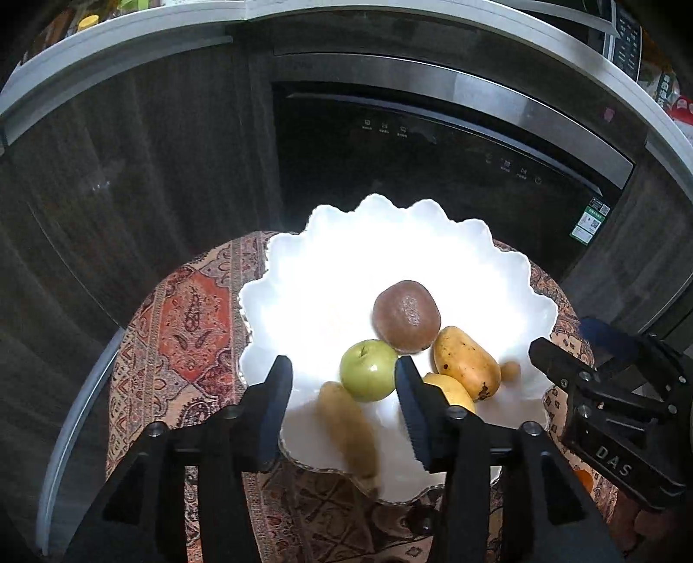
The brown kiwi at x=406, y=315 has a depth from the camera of 21 centimetres.
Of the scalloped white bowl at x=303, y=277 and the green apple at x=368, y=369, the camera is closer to the green apple.
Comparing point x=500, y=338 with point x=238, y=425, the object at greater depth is point x=500, y=338.
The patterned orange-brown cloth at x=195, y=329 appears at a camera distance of 25 centimetres.
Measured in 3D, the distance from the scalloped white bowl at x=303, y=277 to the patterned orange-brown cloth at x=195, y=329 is 13 centimetres.
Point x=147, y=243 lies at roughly 31 centimetres from the camera.
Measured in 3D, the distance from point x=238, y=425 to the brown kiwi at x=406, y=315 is 17 centimetres.
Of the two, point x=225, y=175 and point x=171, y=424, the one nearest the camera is point x=171, y=424.
